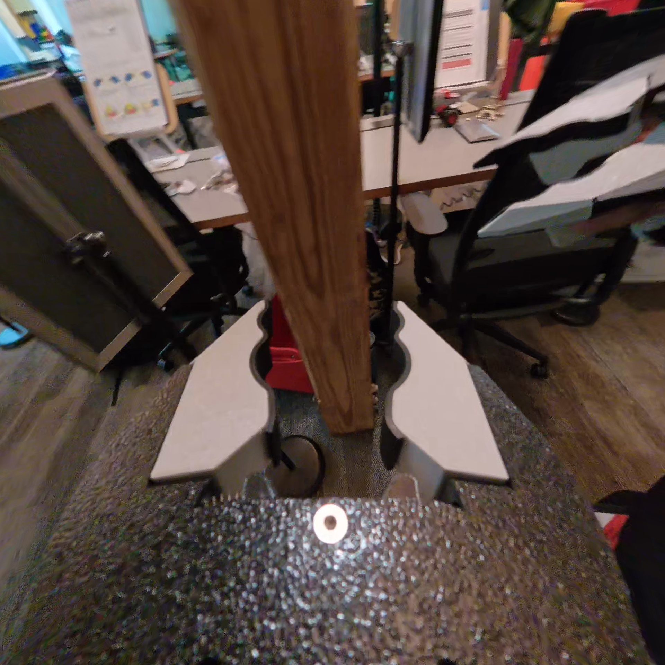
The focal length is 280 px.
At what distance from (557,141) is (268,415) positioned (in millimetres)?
285

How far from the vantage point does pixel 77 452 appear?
1.261 meters

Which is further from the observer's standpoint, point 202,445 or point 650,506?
point 650,506

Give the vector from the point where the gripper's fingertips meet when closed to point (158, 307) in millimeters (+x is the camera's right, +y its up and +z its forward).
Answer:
(-294, 28, 319)

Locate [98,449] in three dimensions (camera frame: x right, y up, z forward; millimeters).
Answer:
(-1058, -528, 1260)

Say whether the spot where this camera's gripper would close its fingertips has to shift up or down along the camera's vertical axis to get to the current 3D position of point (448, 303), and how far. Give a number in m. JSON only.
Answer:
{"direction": "up", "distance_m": 0.071}

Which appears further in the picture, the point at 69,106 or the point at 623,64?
the point at 623,64

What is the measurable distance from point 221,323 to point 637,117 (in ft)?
5.142

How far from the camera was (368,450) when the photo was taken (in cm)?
111.7

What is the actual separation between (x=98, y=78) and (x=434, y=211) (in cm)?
143.7

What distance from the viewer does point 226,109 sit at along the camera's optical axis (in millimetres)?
258

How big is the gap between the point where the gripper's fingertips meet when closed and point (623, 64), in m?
0.583

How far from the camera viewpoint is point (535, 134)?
20.8cm

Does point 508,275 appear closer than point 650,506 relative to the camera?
No

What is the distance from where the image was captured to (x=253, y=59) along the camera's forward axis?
23.0 centimetres

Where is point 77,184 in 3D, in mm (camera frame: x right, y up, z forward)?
(-343, 199, 375)

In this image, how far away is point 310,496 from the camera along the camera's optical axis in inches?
40.32

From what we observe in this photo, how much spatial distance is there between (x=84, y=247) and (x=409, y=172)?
0.956 m

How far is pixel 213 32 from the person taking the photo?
0.215 m

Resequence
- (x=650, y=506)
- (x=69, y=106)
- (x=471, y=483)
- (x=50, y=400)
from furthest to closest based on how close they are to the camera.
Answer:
1. (x=50, y=400)
2. (x=69, y=106)
3. (x=650, y=506)
4. (x=471, y=483)

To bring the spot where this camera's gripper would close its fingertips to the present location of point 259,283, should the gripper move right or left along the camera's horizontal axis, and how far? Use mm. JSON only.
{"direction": "left", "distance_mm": 487}

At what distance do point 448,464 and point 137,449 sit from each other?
2.87 inches

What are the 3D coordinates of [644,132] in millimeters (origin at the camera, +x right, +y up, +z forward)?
(212, 135, 189)

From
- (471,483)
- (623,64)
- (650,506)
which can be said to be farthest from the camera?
(623,64)

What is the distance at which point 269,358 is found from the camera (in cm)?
10.6

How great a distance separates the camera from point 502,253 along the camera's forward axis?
767 mm

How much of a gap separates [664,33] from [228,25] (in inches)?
21.97
